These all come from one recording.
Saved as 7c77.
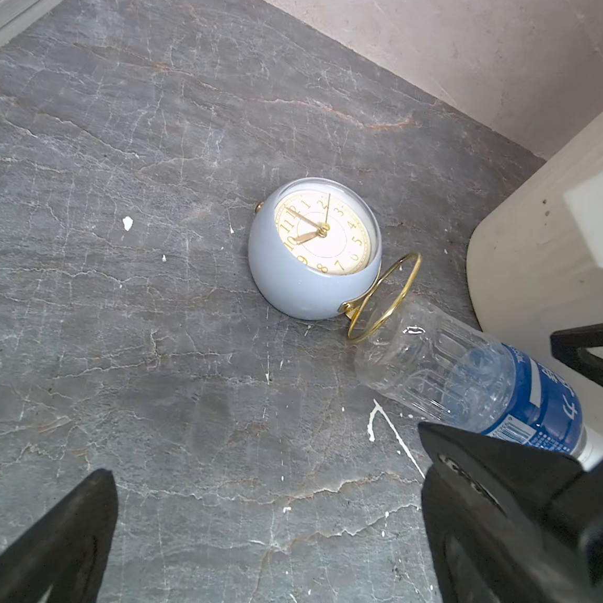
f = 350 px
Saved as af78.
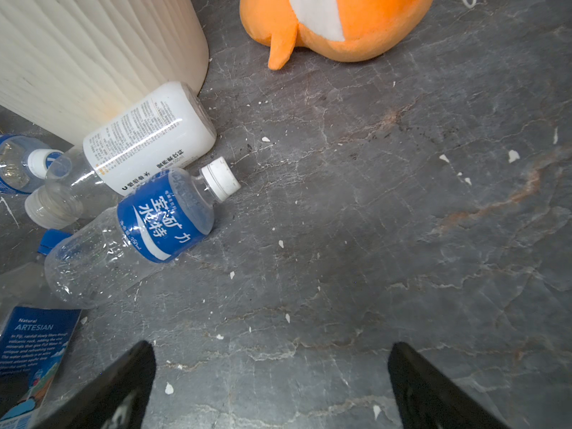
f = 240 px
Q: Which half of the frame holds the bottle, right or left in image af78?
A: left
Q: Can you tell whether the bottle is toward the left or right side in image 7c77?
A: right
